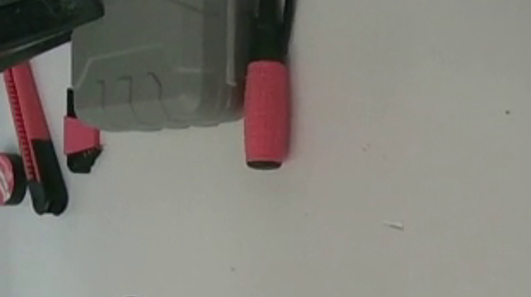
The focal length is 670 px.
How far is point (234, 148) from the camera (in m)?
0.39
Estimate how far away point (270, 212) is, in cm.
37.1
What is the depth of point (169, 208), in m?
0.42
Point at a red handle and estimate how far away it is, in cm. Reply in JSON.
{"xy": [267, 78], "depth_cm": 34.8}
